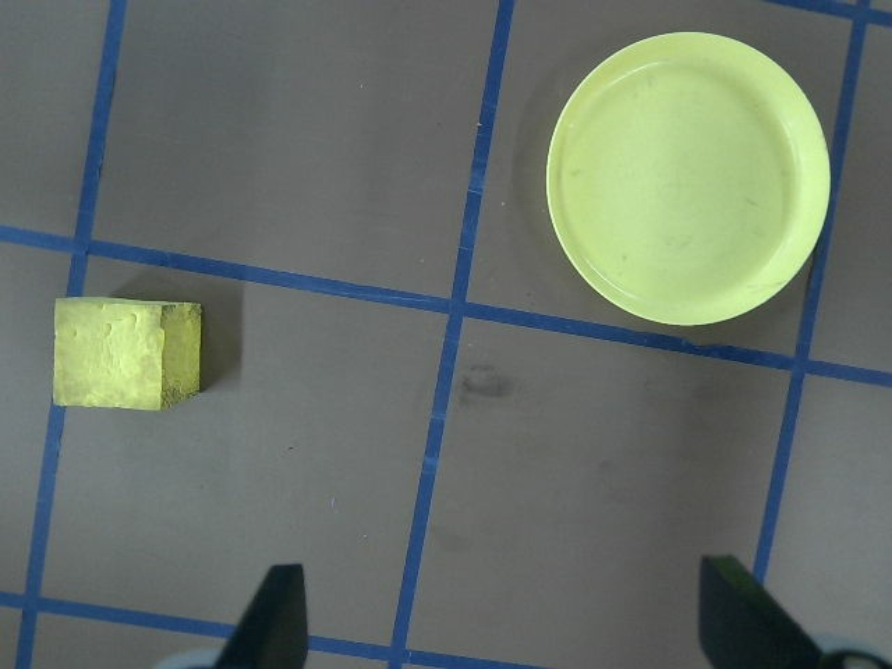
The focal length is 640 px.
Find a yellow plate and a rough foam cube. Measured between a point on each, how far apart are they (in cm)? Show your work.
Yellow plate: pixel (689, 166), depth ≈ 42.4 cm
Rough foam cube: pixel (128, 354), depth ≈ 36.0 cm
Gap across the image ≈ 35.8 cm
Depth gap = 42.4 − 36.0 = 6.4 cm
Total distance = √(gap across the image² + depth gap²) = √(35.8² + 6.4²) = 36.4 cm
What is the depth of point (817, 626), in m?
0.449
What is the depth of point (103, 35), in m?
0.405
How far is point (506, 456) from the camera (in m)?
0.432
